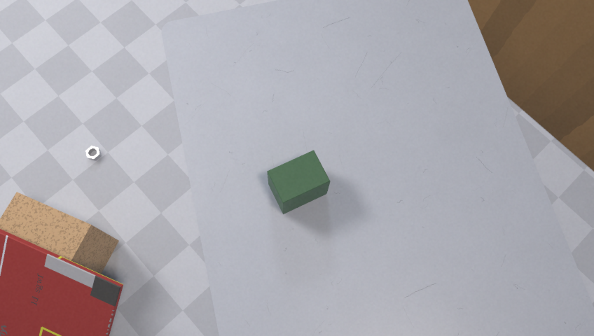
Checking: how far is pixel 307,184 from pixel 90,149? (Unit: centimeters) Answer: Roughly 17 cm
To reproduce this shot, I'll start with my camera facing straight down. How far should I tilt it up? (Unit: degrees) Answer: Roughly 18°
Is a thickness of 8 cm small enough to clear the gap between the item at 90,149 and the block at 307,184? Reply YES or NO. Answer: YES
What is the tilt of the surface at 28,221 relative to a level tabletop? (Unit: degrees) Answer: Roughly 0°
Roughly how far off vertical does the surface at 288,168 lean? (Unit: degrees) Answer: Roughly 90°
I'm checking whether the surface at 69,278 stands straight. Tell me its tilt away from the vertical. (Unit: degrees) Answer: Roughly 55°
